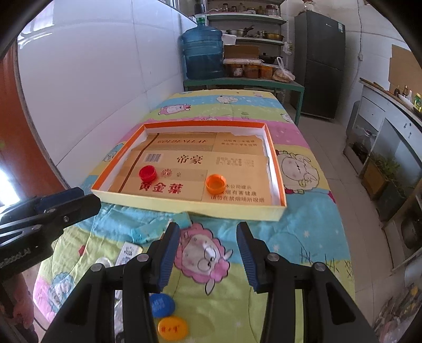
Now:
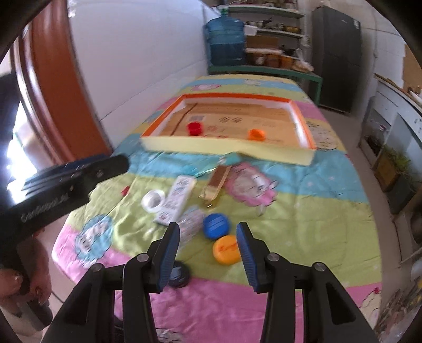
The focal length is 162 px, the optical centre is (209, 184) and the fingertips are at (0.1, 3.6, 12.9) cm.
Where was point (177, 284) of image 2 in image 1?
out of view
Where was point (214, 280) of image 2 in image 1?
out of view
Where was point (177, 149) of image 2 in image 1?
[127, 204]
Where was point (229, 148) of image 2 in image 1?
[179, 208]
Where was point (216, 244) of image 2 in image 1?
[159, 324]
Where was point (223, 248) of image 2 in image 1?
[166, 329]
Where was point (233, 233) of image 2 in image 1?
[177, 313]
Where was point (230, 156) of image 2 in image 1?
[181, 218]
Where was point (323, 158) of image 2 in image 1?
[298, 206]
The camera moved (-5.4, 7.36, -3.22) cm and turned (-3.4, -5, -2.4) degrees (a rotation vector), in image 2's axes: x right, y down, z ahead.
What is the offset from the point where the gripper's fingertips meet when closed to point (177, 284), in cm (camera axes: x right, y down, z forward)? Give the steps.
Match in image 1: out of view, so can't triangulate
Depth ≈ 13.5 cm
Right of the camera ≈ -3.1 cm
Down from the camera ≈ 9.7 cm
From the fingertips = (right, down, depth) − fingertips = (-3.1, 9.7, 13.5) − (0.1, 3.6, 12.9) = (-3.2, 6.1, 0.6) cm
Between the fingers? no
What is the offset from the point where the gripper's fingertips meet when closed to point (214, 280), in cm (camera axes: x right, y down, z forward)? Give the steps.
Match in image 1: out of view, so can't triangulate
Depth ≈ 14.4 cm
Right of the camera ≈ 0.5 cm
Down from the camera ≈ 9.7 cm
From the fingertips = (right, down, depth) − fingertips = (0.5, 9.7, 14.4) − (0.1, 3.6, 12.9) = (0.4, 6.1, 1.5) cm
Between the fingers? no
